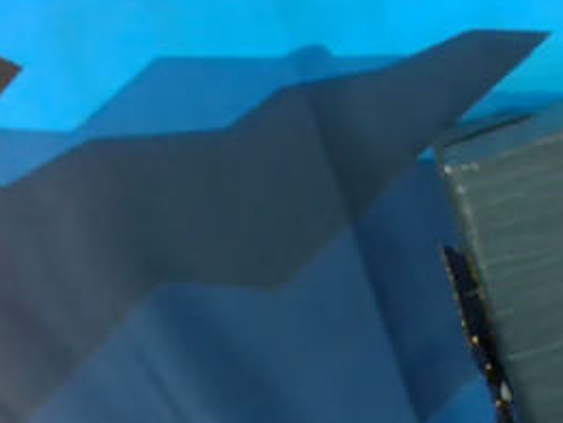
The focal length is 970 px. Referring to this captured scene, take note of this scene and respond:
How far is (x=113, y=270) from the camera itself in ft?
1.345

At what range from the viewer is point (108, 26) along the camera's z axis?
1.292 ft

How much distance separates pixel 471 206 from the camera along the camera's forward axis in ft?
0.735

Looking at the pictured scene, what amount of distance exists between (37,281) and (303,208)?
0.117 metres

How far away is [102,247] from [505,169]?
22.7 cm

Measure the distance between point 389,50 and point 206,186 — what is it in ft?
0.299

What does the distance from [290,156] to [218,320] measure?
0.075m

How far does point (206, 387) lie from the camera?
0.409 m

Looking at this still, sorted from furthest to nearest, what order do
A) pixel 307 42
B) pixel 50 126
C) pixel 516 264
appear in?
pixel 50 126 > pixel 307 42 > pixel 516 264

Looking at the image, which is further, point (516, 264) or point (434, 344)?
point (434, 344)

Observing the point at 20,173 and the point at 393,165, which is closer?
the point at 393,165

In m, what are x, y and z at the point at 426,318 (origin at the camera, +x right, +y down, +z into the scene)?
(0.058, 0.043, 0.386)

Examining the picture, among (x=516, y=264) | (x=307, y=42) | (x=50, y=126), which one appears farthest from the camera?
(x=50, y=126)

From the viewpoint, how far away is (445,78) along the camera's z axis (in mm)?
369

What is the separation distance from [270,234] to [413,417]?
3.74 inches

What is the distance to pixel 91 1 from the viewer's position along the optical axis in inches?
15.49

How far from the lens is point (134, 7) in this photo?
39.0 cm

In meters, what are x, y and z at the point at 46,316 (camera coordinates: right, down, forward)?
(-0.098, 0.044, 0.419)

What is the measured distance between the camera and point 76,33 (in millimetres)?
397

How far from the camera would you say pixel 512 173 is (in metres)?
0.221

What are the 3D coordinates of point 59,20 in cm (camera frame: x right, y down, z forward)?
(-8.6, -7.4, 39.7)

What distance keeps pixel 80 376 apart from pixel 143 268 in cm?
5.5
